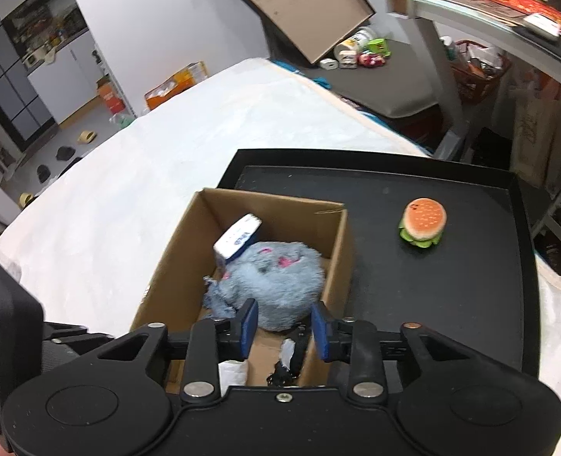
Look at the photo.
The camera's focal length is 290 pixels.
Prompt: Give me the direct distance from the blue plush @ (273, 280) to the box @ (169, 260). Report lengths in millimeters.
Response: about 98 mm

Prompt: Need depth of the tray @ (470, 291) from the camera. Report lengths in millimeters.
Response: about 259 mm

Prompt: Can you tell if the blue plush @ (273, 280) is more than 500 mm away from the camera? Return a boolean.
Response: false

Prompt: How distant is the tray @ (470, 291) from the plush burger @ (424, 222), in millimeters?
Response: about 95 mm

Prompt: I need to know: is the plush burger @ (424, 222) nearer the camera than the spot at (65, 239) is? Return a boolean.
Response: true

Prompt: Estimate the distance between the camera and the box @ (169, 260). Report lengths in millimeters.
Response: about 249 mm

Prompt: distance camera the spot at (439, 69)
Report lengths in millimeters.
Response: about 381 mm

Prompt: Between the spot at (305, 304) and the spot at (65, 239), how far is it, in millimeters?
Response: about 499 mm

